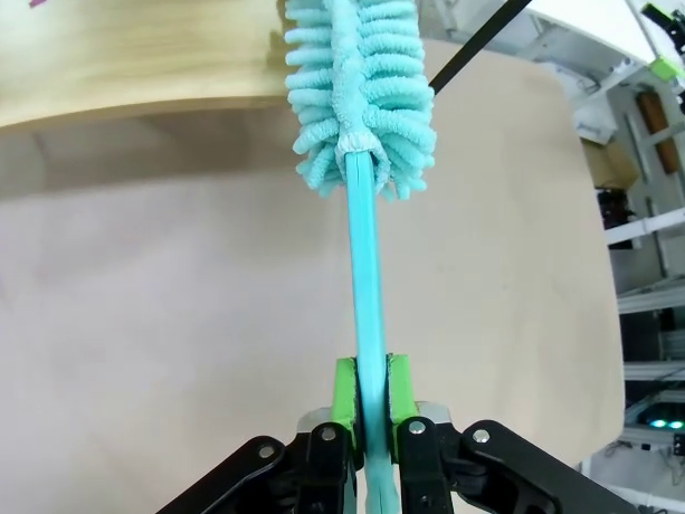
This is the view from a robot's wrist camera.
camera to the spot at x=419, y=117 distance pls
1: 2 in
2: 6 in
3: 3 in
2: 6 in
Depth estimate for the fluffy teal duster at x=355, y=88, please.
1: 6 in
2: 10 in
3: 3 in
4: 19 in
1: 6 in
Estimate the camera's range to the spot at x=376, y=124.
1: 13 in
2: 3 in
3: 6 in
3: 6 in
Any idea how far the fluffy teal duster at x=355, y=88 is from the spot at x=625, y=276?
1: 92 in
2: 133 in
1: 92 in
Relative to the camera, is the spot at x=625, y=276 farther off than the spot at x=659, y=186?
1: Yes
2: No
2: No
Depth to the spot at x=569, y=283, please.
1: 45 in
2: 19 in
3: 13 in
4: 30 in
2: 19 in
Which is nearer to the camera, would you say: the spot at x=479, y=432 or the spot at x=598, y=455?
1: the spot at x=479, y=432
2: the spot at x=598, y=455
1: the spot at x=479, y=432
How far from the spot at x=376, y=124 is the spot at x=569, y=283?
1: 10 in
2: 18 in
2: 18 in
